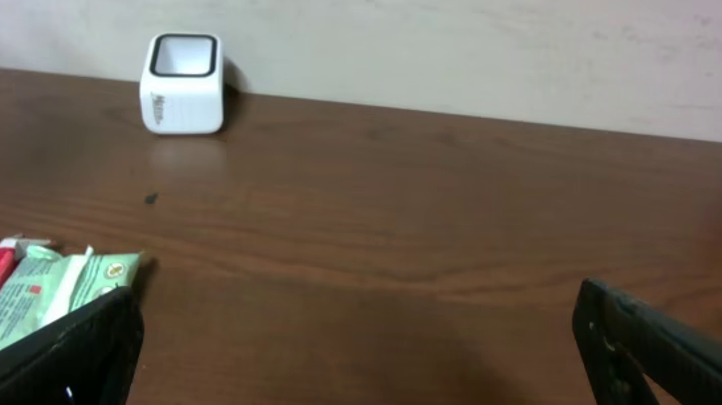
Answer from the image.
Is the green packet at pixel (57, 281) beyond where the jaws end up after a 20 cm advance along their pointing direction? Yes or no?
No.
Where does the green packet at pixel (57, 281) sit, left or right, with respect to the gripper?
left
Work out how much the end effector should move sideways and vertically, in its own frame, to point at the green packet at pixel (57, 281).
Left 18.5 cm; down 10.7 cm.
